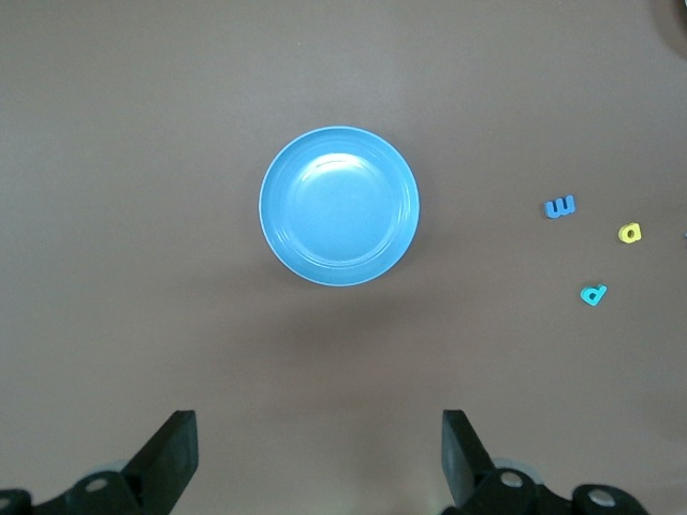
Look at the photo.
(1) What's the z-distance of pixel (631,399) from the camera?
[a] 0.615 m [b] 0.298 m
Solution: a
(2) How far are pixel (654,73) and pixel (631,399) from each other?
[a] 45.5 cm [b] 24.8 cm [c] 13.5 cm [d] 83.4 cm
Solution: a
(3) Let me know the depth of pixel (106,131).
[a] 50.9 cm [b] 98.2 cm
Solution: a
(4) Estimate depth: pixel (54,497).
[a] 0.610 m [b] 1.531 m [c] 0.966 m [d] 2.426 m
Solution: a
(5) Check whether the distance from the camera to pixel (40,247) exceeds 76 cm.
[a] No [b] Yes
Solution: a
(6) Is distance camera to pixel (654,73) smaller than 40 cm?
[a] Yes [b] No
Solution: b
